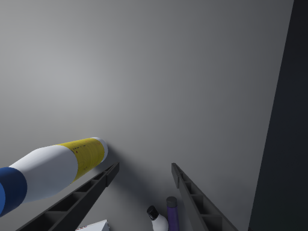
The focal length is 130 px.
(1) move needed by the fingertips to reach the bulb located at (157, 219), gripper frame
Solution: 0.6 inches right; 3.8 inches down; 1.9 inches forward
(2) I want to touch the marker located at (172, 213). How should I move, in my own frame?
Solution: 1.5 inches right; 3.5 inches down; 2.0 inches forward
